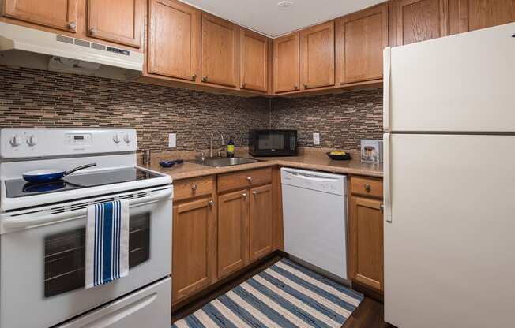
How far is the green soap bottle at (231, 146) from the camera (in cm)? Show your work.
Edges: (231, 136), (230, 157)
True size ≈ 20.9 cm
Apparent size = √((231 − 230)² + (157 − 136)²) = 21 px
Focal length ≈ 270 px
Depth = focal length × true size / apparent size = 270 × 20.9 / 21 = 268.7 cm
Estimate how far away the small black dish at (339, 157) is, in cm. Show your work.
Edges: (327, 156), (351, 156)
True size ≈ 21.2 cm
Apparent size = 351 − 327 = 24 px
Depth = focal length × true size / apparent size = 270 × 21.2 / 24 = 238.5 cm
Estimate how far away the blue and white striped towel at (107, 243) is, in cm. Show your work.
Edges: (108, 201), (106, 283)
True size ≈ 36.7 cm
Apparent size = √((108 − 106)² + (283 − 201)²) = 82 px
Depth = focal length × true size / apparent size = 270 × 36.7 / 82 = 120.8 cm
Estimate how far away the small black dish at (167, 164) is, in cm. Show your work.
Edges: (159, 164), (174, 164)
True size ≈ 11.1 cm
Apparent size = 174 − 159 = 15 px
Depth = focal length × true size / apparent size = 270 × 11.1 / 15 = 199.8 cm
